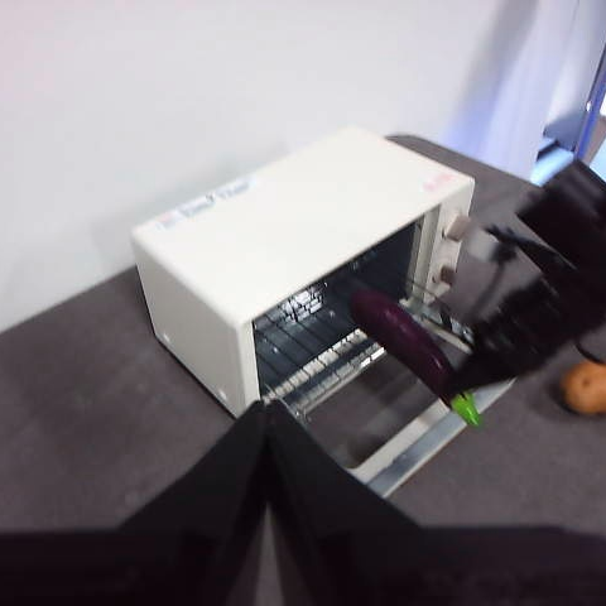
the eggplant L-R distance from jaws	Right by 6 in
the eggplant forward offset from the fingertips along the tool axis	15 in
